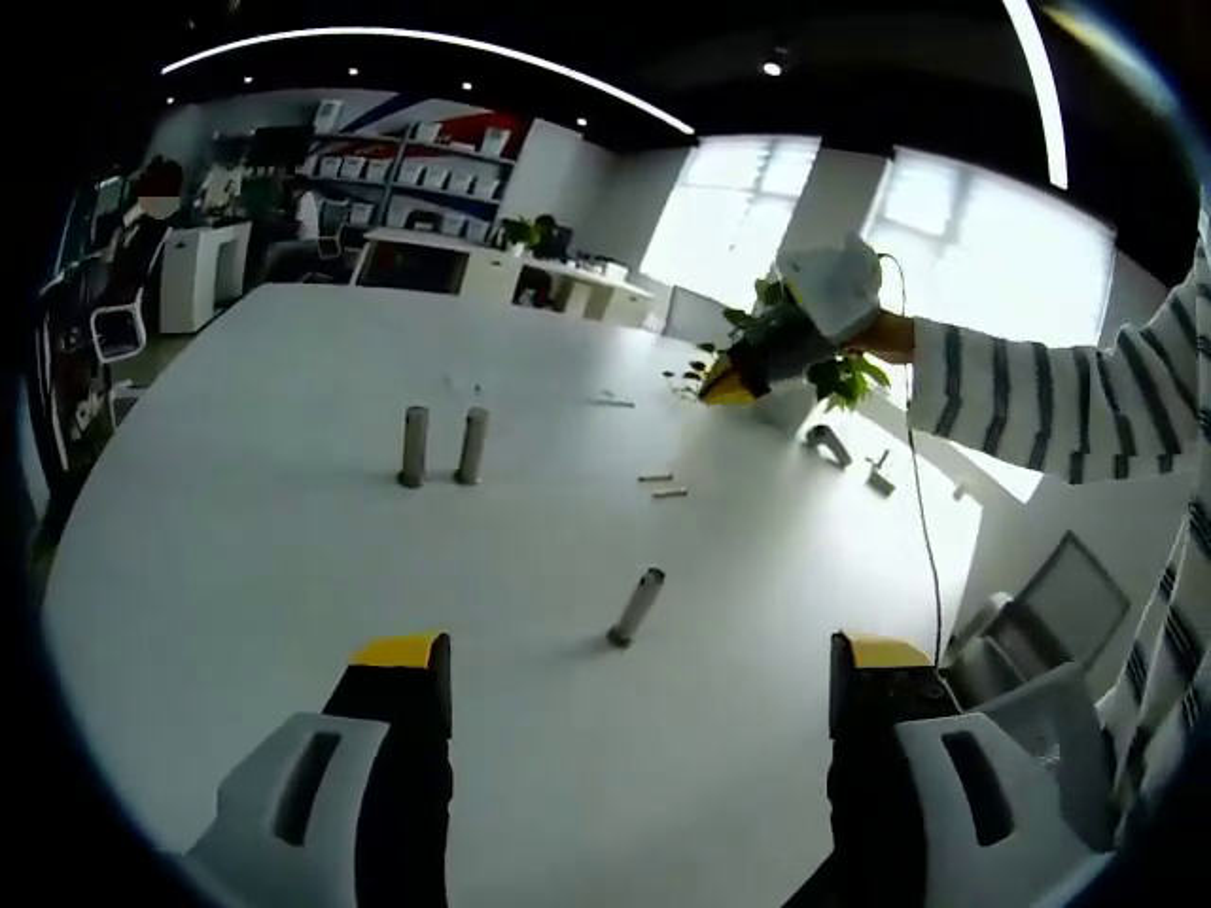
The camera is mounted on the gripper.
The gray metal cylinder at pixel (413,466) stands 2.6 inches high.
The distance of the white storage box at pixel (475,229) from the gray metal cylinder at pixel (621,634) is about 198.2 inches.
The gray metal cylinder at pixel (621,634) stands 2.5 inches high.
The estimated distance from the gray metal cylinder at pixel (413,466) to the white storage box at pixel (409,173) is 196.3 inches.
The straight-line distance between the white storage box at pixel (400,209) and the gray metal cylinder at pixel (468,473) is 194.7 inches.
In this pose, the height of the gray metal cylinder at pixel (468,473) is 2.6 inches.
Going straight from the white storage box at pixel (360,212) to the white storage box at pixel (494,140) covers 70.0 inches.
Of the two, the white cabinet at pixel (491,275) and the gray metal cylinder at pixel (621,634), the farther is the white cabinet.
